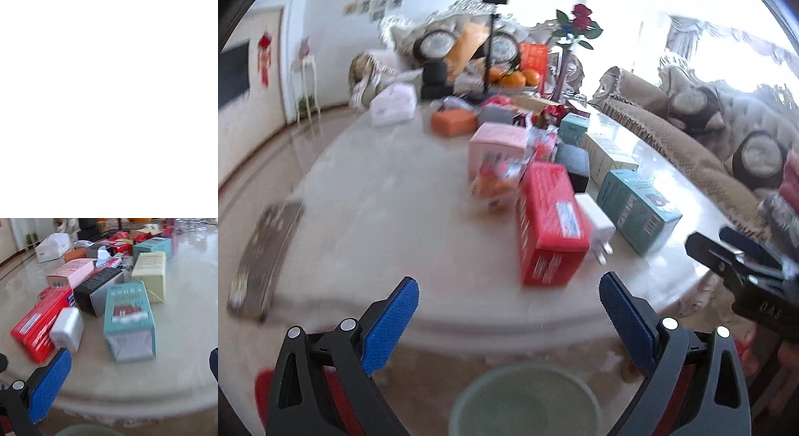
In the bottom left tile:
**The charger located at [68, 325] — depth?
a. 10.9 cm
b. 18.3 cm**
b

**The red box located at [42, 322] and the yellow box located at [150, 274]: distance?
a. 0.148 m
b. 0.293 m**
a

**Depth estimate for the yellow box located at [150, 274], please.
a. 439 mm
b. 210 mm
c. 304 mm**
b

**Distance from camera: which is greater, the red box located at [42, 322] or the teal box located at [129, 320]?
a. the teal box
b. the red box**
b

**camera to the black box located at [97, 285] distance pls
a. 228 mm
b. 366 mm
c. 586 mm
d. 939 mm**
a

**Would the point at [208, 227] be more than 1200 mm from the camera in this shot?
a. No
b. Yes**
a

